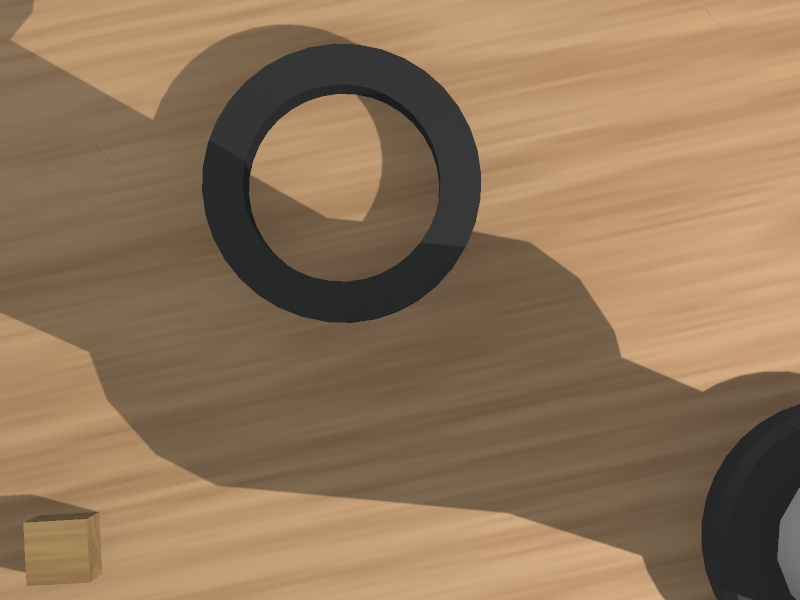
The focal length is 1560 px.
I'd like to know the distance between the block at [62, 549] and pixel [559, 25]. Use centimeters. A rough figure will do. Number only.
28
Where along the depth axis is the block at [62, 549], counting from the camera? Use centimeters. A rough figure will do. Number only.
60
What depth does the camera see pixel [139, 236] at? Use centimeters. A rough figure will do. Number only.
62
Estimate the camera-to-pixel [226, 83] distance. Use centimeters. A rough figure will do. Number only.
63
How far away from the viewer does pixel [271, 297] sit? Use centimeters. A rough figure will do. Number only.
60
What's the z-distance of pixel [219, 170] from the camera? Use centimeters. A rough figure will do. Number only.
60
